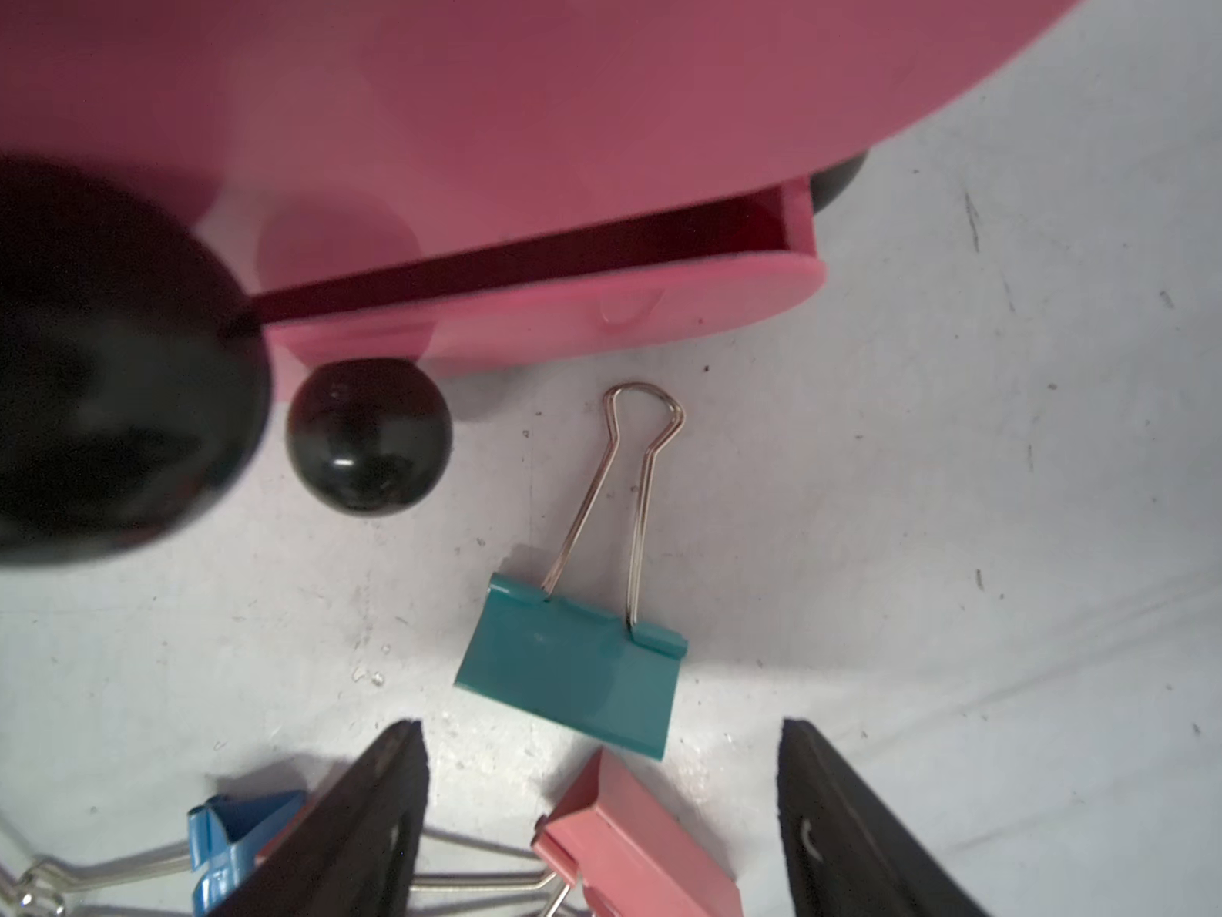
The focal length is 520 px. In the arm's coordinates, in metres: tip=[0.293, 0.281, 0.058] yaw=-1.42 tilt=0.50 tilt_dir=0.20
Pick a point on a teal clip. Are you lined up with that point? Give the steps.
Teal clip: at (574, 672)
Spot straight below the gripper: (608, 694)
Offset right in the image ≈ -0.008 m
Offset up in the image ≈ 0.004 m
Image right, in the arm's axes = (cos(yaw), sin(yaw)) = (cos(-1.42), sin(-1.42)) = (0.150, -0.989)
Image up, in the arm's axes = (-sin(yaw), cos(yaw)) = (0.989, 0.150)
Move = offset right × image right + offset up × image up = -0.008 × (0.150, -0.989) + 0.004 × (0.989, 0.150) = (0.003, 0.009) m
Target = tip + move = (0.293, 0.281) + (0.003, 0.009) = (0.296, 0.290) m
Distance to move = √(0.003² + 0.009²) = 0.009 m
Lined up (within 0.02 m)? 0.009 < 0.02, so yes
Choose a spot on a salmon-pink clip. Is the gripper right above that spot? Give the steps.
Salmon-pink clip: at (633, 840)
Spot straight below the gripper: (608, 694)
Offset right in the image ≈ 0.006 m
Offset up in the image ≈ -0.030 m
Image right, in the arm's axes = (cos(yaw), sin(yaw)) = (cos(-1.42), sin(-1.42)) = (0.150, -0.989)
Image up, in the arm's axes = (-sin(yaw), cos(yaw)) = (0.989, 0.150)
Move = offset right × image right + offset up × image up = 0.006 × (0.150, -0.989) + (-0.030) × (0.989, 0.150) = (-0.029, -0.010) m
Target = tip + move = (0.293, 0.281) + (-0.029, -0.010) = (0.264, 0.271) m
Distance to move = √((-0.029)² + (-0.010)²) = 0.031 m
Lined up (within 0.02 m)? 0.031 ≥ 0.02, so no
